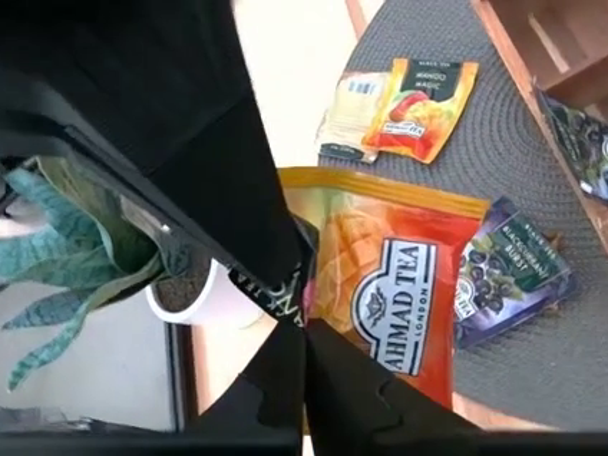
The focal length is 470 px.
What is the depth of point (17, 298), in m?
2.90
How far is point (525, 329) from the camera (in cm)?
27.0
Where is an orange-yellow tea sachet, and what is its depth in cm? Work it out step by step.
Pixel: (428, 85)
Edge pixels: (402, 153), (438, 62)
Apparent size = sqrt((438 - 402)^2 + (153 - 62)^2) = 98 px
Actual size: about 7.2 cm
Depth = focal length * actual size / apparent size = 470 * 7.2 / 98 = 34.5 cm
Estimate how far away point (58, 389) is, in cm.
237.9
